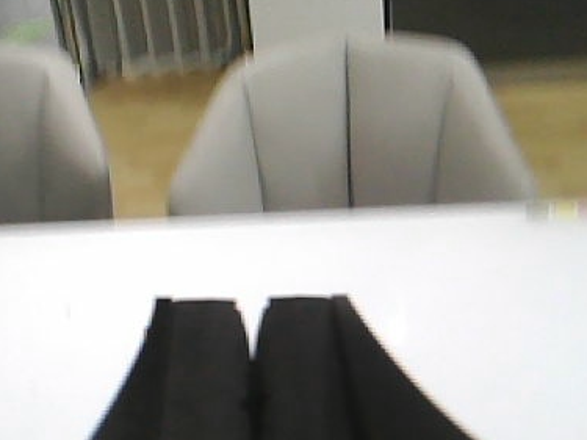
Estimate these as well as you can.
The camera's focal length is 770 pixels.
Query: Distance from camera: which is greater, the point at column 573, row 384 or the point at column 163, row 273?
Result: the point at column 163, row 273
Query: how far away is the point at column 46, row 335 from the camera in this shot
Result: 77.0 centimetres
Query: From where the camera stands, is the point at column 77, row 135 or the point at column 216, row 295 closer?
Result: the point at column 216, row 295
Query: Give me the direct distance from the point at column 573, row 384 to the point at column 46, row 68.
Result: 90.0 centimetres
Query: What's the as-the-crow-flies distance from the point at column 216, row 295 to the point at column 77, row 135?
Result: 47.2 centimetres
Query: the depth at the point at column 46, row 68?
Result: 119.9 centimetres
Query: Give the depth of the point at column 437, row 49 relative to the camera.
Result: 105.7 centimetres
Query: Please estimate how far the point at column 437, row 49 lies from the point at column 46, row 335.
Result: 63.4 centimetres
